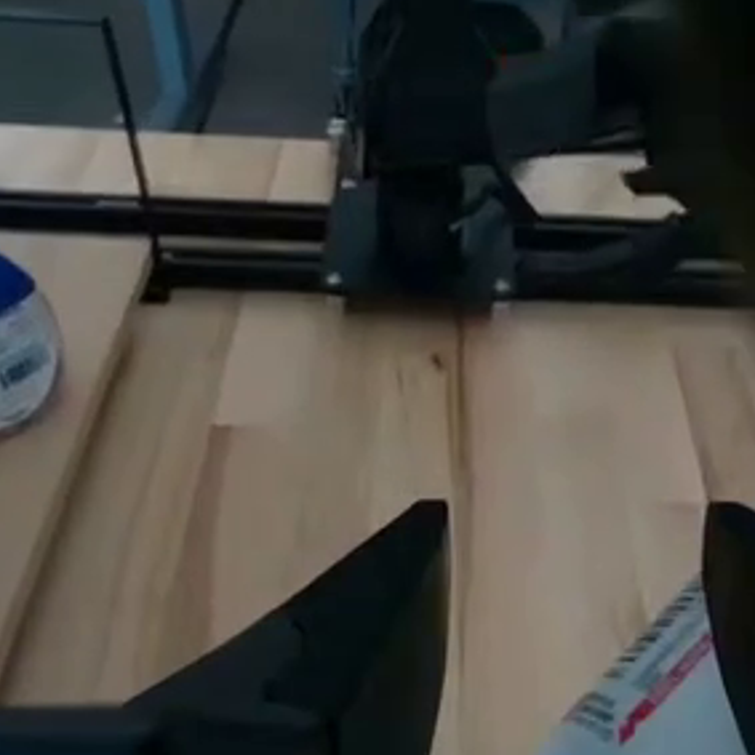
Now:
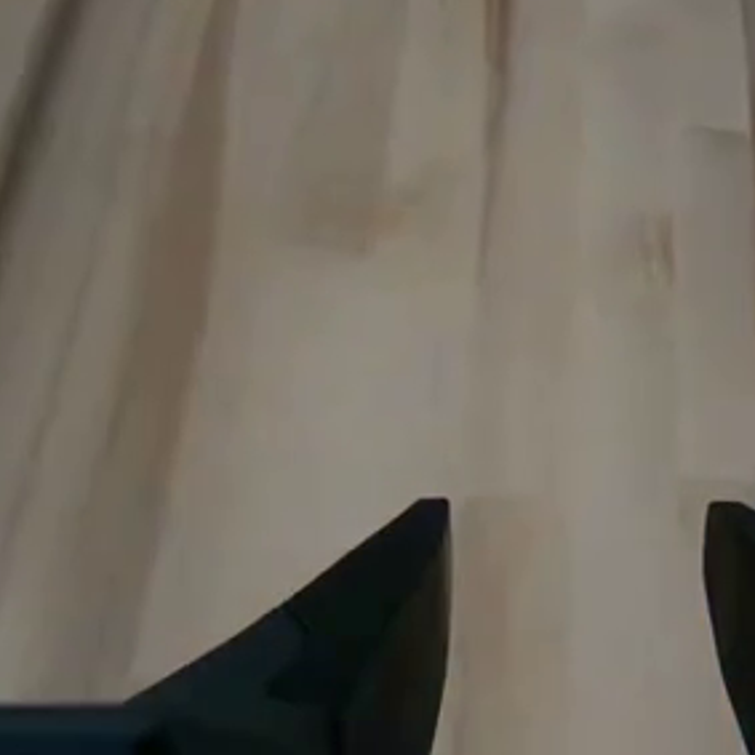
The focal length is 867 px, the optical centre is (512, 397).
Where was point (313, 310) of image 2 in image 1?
hidden
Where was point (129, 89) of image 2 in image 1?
[127, 548]
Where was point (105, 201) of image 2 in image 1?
[101, 661]
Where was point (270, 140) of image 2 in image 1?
[255, 577]
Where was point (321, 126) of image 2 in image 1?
[301, 556]
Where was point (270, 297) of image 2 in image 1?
hidden
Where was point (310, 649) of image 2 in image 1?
on the gripper
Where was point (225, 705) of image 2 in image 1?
on the gripper
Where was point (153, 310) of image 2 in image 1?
out of view
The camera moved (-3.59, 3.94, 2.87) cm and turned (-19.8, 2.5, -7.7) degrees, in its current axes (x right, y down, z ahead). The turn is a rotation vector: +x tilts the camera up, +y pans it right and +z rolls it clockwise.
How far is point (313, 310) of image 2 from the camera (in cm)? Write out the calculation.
Same point in image 1: hidden, so can't triangulate
Depth: about 36.4 cm
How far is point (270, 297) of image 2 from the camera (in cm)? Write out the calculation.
Same point in image 1: hidden, so can't triangulate
Depth: about 36.2 cm
